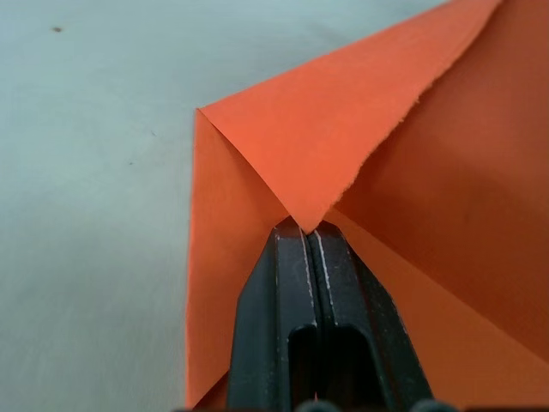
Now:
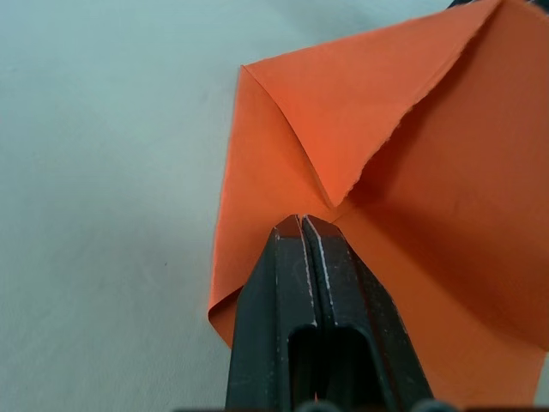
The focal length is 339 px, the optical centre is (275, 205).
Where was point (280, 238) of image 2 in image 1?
on the gripper
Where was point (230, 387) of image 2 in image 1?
on the gripper
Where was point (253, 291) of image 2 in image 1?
on the gripper
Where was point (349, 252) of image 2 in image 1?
on the gripper
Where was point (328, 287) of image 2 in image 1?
on the gripper
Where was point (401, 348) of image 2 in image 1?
on the gripper
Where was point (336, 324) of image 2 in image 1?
on the gripper
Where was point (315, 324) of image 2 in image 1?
on the gripper
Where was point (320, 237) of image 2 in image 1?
on the gripper
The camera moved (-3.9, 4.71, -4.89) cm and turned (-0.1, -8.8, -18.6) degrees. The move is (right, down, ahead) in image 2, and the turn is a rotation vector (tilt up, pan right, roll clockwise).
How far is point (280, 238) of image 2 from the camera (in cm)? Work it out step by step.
Same point in image 1: it moves with the camera, so can't triangulate
Depth by eye ≈ 7.3 cm
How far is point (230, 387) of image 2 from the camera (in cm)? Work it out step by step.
Same point in image 1: it moves with the camera, so can't triangulate
Depth by eye ≈ 5.5 cm
